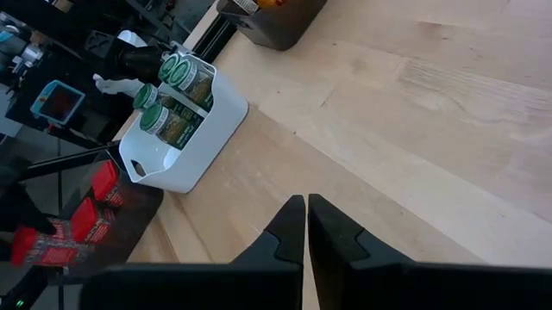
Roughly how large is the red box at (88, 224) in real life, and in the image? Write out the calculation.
Actual size: about 5.3 cm
Edge pixels: (79, 242), (98, 208)
Size in the image = sqrt((98 - 79)^2 + (242 - 208)^2) = 39 px
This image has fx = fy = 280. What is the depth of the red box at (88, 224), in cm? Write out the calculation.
Depth = focal length * actual size / size in the image = 280 * 5.3 / 39 = 38.1 cm
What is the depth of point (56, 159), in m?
0.497
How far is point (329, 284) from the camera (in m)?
0.072
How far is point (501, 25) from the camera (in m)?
0.262
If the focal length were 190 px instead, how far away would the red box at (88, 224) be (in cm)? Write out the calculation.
Depth = focal length * actual size / size in the image = 190 * 5.3 / 39 = 25.8 cm
